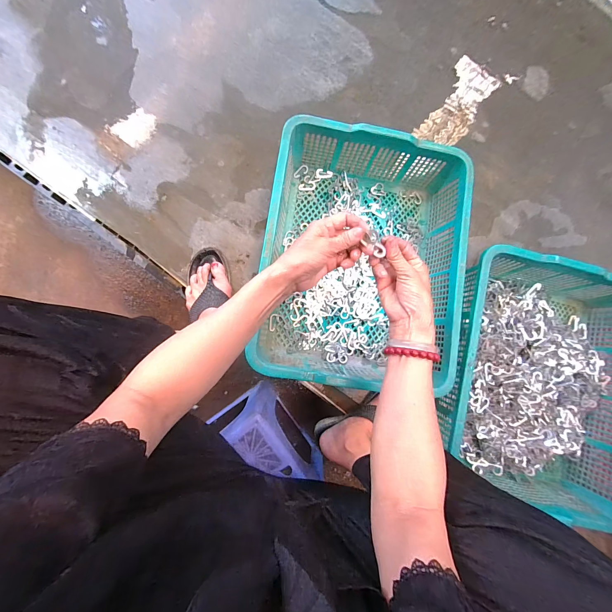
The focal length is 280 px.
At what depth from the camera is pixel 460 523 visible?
307 millimetres

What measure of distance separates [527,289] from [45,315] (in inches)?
33.50

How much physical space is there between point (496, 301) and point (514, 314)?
0.136 feet

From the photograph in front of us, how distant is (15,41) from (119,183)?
40.1 centimetres

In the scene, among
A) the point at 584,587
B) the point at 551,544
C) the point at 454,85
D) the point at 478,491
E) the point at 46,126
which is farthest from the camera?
the point at 454,85

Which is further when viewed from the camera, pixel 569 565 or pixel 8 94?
pixel 8 94

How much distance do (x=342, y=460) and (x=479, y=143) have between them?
0.79 m

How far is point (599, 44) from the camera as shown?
74.3 centimetres

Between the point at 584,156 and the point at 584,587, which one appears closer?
the point at 584,587

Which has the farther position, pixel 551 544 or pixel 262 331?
pixel 262 331

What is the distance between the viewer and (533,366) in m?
0.59

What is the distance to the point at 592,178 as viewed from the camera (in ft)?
2.35

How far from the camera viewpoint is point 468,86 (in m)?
0.69

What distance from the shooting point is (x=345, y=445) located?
0.52 m

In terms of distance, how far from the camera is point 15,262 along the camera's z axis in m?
0.73

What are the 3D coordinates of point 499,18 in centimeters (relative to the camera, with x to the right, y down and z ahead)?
(49.7, -74.1, 73.2)

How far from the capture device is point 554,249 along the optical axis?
2.279 ft

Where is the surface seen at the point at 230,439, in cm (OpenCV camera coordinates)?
(-13.9, 24.4, 52.1)

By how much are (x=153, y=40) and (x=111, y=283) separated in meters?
0.58

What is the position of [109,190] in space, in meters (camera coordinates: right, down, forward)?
(-0.420, -0.247, 0.607)

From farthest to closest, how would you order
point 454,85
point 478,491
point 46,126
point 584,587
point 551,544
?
1. point 454,85
2. point 46,126
3. point 478,491
4. point 551,544
5. point 584,587

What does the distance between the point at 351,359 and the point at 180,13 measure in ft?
2.94

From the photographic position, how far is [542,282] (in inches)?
24.73
